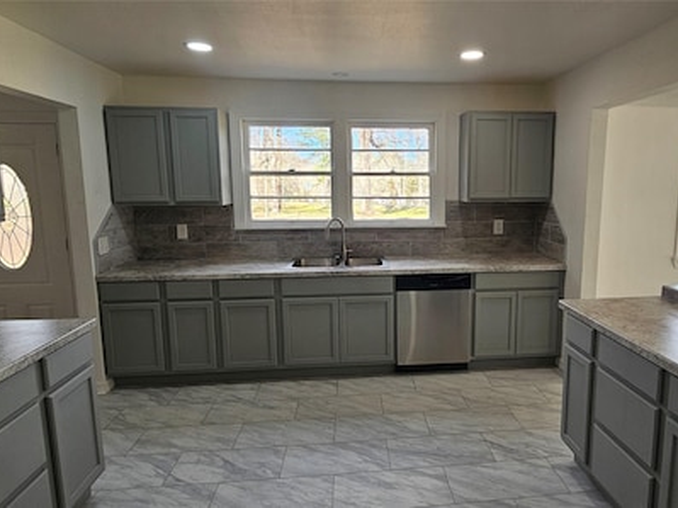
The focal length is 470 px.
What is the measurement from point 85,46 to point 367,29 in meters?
1.84

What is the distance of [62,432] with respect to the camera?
85.2 inches

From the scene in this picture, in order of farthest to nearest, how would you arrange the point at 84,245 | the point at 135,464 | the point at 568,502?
the point at 84,245 > the point at 135,464 > the point at 568,502

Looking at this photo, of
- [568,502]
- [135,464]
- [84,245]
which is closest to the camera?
[568,502]

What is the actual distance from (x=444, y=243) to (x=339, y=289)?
122 cm

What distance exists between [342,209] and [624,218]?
8.15 ft

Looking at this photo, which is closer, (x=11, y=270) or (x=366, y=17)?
(x=366, y=17)

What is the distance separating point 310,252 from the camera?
4321 mm

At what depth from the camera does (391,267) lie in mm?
3752

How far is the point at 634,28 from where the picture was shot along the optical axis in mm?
2444

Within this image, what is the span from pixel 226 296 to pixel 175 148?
1.23 m

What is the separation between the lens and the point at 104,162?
150 inches

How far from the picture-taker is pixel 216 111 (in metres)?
3.86

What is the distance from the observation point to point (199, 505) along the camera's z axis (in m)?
2.39

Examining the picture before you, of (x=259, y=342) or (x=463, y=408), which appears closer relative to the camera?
(x=463, y=408)

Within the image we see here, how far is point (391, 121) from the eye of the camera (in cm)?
417

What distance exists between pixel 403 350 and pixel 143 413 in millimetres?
1917

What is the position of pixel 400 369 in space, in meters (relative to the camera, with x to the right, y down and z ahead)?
(0.52, 0.96, 3.87)

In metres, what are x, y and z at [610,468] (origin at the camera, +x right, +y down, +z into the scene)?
(1.24, 0.98, 2.01)

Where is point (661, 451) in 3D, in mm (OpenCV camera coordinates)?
(1234, 754, 1658)

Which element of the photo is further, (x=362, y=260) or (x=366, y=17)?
(x=362, y=260)

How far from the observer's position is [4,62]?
8.76ft

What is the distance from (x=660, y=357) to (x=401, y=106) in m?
3.09
